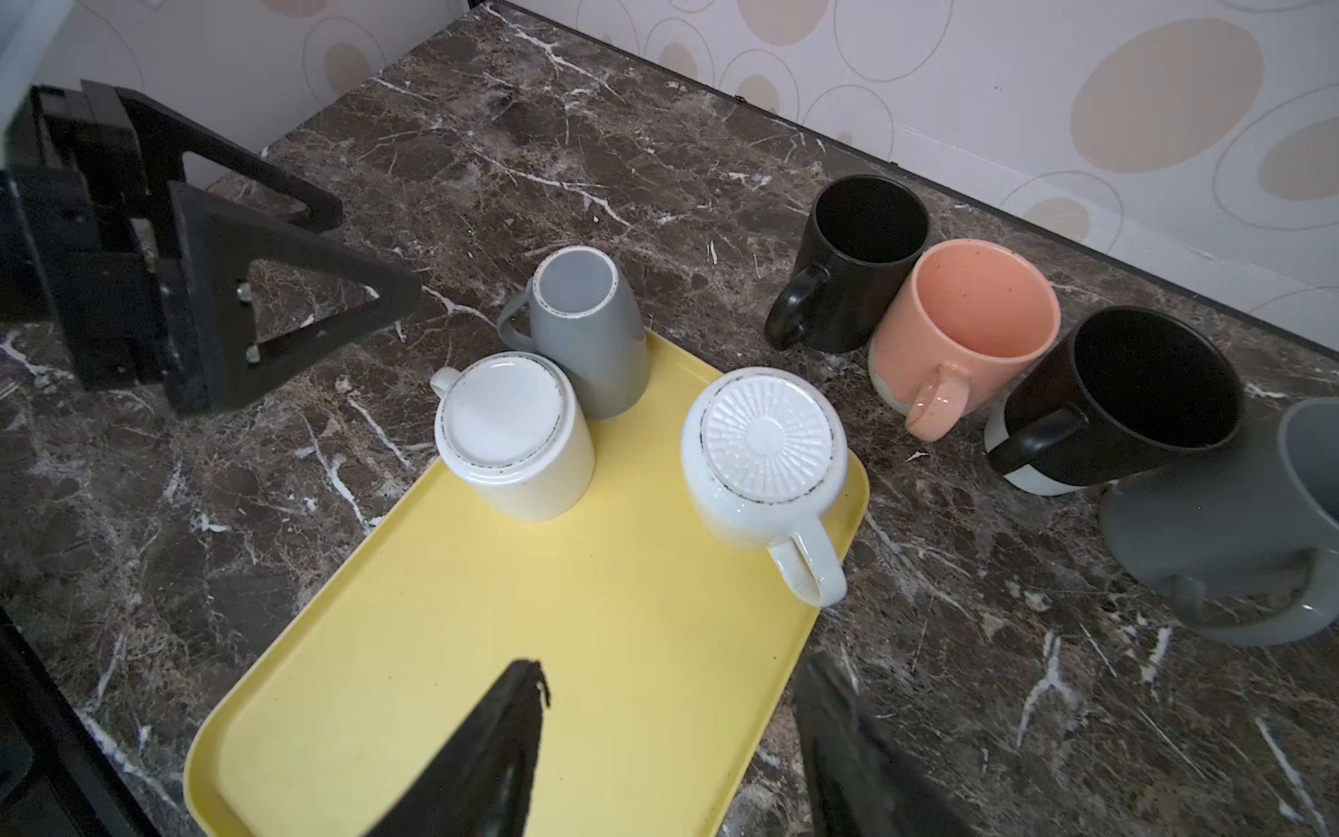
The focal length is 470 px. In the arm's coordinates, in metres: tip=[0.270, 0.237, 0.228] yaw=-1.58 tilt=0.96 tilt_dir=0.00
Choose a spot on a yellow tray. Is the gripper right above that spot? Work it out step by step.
Yellow tray: pixel (662, 623)
Going straight down, the gripper lands at: (670, 680)
Offset right in the picture ≈ -0.005 m
Offset up in the picture ≈ 0.030 m
Picture right, in the arm's axes = (cos(yaw), sin(yaw)) = (cos(-1.58), sin(-1.58)) = (-0.009, -1.000)
Picture up, in the arm's axes = (-sin(yaw), cos(yaw)) = (1.000, -0.009)
Move = offset right * picture right + offset up * picture up = -0.005 * (-0.009, -1.000) + 0.030 * (1.000, -0.009) = (0.030, 0.005) m
Target = tip + move = (0.270, 0.237) + (0.030, 0.005) = (0.300, 0.242) m
Length of the move = sqrt(0.030^2 + 0.005^2) = 0.030 m
Lined up (within 0.02 m)? 0.030 >= 0.02, so no
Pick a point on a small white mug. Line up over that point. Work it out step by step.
Small white mug: pixel (509, 428)
Going straight down, the gripper lands at: (670, 680)
Offset right in the picture ≈ -0.091 m
Offset up in the picture ≈ 0.119 m
Picture right, in the arm's axes = (cos(yaw), sin(yaw)) = (cos(-1.58), sin(-1.58)) = (-0.009, -1.000)
Picture up, in the arm's axes = (-sin(yaw), cos(yaw)) = (1.000, -0.009)
Move = offset right * picture right + offset up * picture up = -0.091 * (-0.009, -1.000) + 0.119 * (1.000, -0.009) = (0.120, 0.090) m
Target = tip + move = (0.270, 0.237) + (0.120, 0.090) = (0.390, 0.327) m
Length of the move = sqrt(0.120^2 + 0.090^2) = 0.150 m
Lined up before the move (within 0.02 m)? 0.150 >= 0.02, so no
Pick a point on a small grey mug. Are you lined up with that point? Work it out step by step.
Small grey mug: pixel (588, 333)
Going straight down, the gripper lands at: (670, 680)
Offset right in the picture ≈ -0.048 m
Offset up in the picture ≈ 0.173 m
Picture right, in the arm's axes = (cos(yaw), sin(yaw)) = (cos(-1.58), sin(-1.58)) = (-0.009, -1.000)
Picture up, in the arm's axes = (-sin(yaw), cos(yaw)) = (1.000, -0.009)
Move = offset right * picture right + offset up * picture up = -0.048 * (-0.009, -1.000) + 0.173 * (1.000, -0.009) = (0.173, 0.046) m
Target = tip + move = (0.270, 0.237) + (0.173, 0.046) = (0.443, 0.283) m
Length of the move = sqrt(0.173^2 + 0.046^2) = 0.179 m
Lined up (within 0.02 m)? 0.179 >= 0.02, so no
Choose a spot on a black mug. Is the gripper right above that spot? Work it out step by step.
Black mug: pixel (867, 231)
Going straight down, the gripper lands at: (670, 680)
Offset right in the picture ≈ 0.153 m
Offset up in the picture ≈ 0.283 m
Picture right, in the arm's axes = (cos(yaw), sin(yaw)) = (cos(-1.58), sin(-1.58)) = (-0.009, -1.000)
Picture up, in the arm's axes = (-sin(yaw), cos(yaw)) = (1.000, -0.009)
Move = offset right * picture right + offset up * picture up = 0.153 * (-0.009, -1.000) + 0.283 * (1.000, -0.009) = (0.282, -0.156) m
Target = tip + move = (0.270, 0.237) + (0.282, -0.156) = (0.552, 0.081) m
Length of the move = sqrt(0.282^2 + (-0.156)^2) = 0.322 m
Lined up (within 0.02 m)? 0.322 >= 0.02, so no
